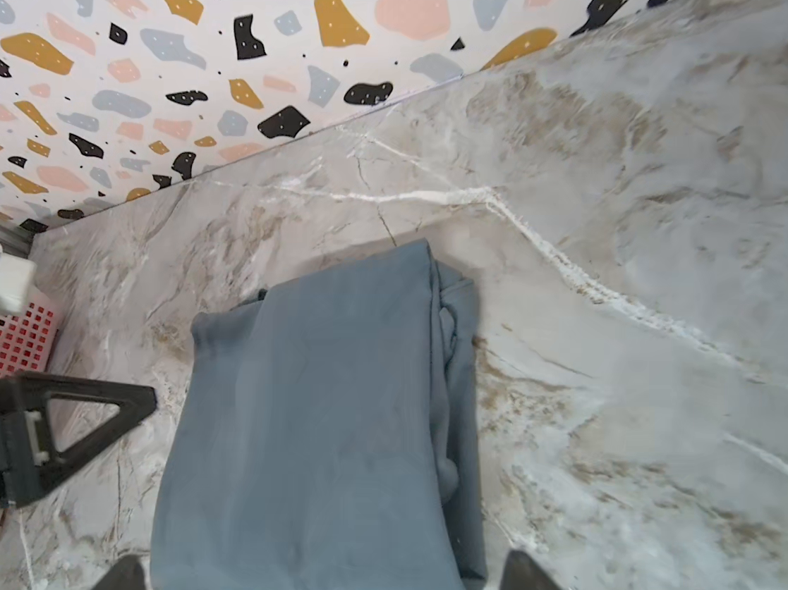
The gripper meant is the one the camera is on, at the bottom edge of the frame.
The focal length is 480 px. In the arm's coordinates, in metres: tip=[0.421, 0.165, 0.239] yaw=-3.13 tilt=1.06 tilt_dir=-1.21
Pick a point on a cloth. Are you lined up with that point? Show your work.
Cloth: at (316, 506)
Where the gripper would land if it went straight down: (530, 575)
Gap right in the image ~ -0.116 m
Gap up in the image ~ 0.038 m
Image right, in the arm's axes = (cos(yaw), sin(yaw)) = (cos(-3.13), sin(-3.13)) = (-1.000, -0.012)
Image up, in the arm's axes = (-sin(yaw), cos(yaw)) = (0.012, -1.000)
Move = gap right * image right + gap up * image up = -0.116 * (-1.000, -0.012) + 0.038 * (0.012, -1.000) = (0.116, -0.037) m
New position = tip + move = (0.421, 0.165) + (0.116, -0.037) = (0.537, 0.128) m
Distance to move = sqrt(0.116**2 + (-0.037)**2) = 0.122 m
Lined up (within 0.02 m)? 0.122 >= 0.02, so no
